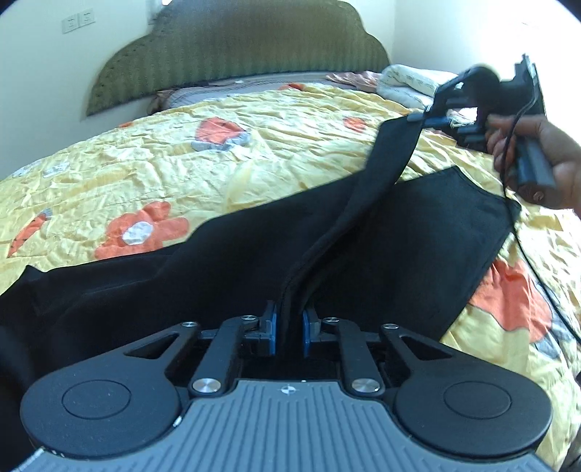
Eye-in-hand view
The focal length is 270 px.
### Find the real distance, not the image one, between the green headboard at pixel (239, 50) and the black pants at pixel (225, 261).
1.497 m

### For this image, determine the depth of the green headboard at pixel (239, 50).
1.202 m

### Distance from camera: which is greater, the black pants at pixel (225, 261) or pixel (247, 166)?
Pixel (247, 166)

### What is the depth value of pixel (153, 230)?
0.245 m

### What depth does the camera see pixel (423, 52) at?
1.511 m

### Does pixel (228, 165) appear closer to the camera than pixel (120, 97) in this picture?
Yes

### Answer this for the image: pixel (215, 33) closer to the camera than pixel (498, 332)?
No

